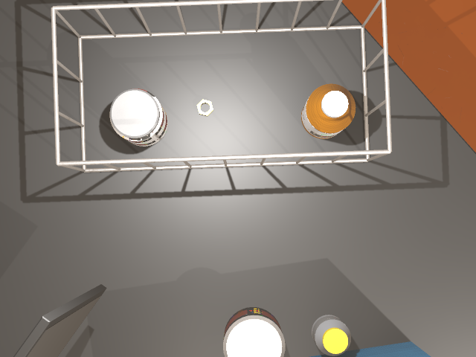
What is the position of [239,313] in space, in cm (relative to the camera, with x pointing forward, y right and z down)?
(127.1, 0.2, 16.8)

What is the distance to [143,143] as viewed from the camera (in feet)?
4.174

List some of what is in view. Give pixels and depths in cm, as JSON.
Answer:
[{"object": "nut", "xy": [200, 105], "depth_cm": 131.4}]

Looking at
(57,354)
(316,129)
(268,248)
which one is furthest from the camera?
(268,248)

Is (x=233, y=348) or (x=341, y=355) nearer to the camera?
(x=233, y=348)

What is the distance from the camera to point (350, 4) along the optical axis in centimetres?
211.5

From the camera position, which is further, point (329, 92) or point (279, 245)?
point (279, 245)

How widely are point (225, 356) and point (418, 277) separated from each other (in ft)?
0.930

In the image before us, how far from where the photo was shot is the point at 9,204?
132.0 cm

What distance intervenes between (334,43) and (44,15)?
0.379m

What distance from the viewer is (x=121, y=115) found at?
47.14 inches

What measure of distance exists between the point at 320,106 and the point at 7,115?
1.376ft

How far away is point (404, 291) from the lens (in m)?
1.317

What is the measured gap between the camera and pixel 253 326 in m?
1.206

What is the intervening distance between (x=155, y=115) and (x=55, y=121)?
0.419ft

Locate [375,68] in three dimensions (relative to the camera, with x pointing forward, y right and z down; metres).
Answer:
(1.326, 0.179, -0.144)

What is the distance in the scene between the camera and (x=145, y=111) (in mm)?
1198

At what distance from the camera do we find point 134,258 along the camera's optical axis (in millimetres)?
1318
